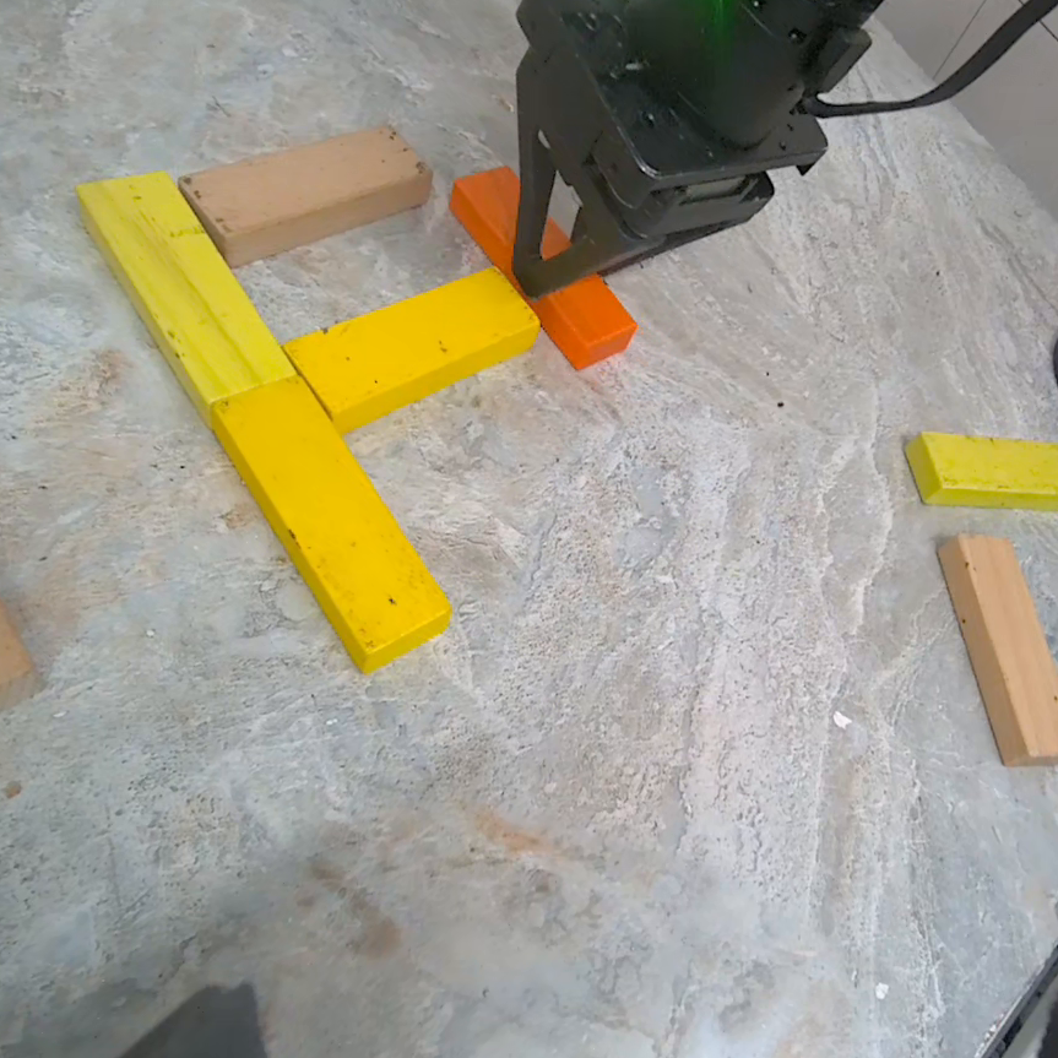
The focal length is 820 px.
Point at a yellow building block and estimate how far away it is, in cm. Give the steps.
Location: (399, 352)
Opposite edges: (311, 389), (524, 300)
Span in the image = sqrt((524 - 311)^2 + (389 - 300)^2) = 231 px
Physical span ≈ 8.5 cm
Distance from the camera = focal length * physical span / span in the image = 820 * 8.5 / 231 = 30.2 cm
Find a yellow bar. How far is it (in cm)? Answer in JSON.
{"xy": [970, 470], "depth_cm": 36.9}
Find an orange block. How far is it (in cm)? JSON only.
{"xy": [586, 321], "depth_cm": 32.2}
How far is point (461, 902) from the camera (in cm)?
22.3
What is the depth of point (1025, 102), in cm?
60.1
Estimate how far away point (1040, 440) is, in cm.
42.1
